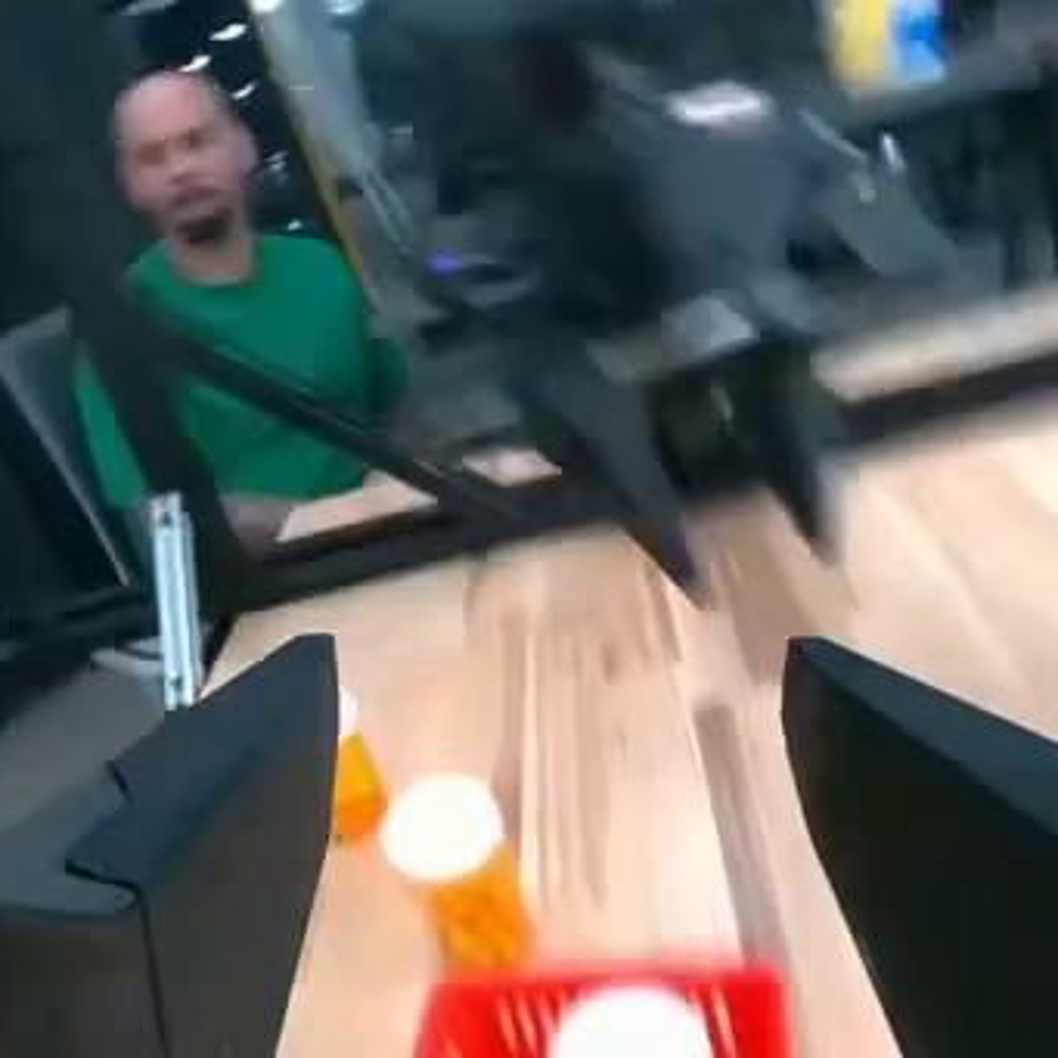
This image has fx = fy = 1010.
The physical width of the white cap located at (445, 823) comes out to 4.6 cm.
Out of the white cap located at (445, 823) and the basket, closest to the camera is the basket.
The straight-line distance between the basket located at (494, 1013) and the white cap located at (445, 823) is 7.6 cm.
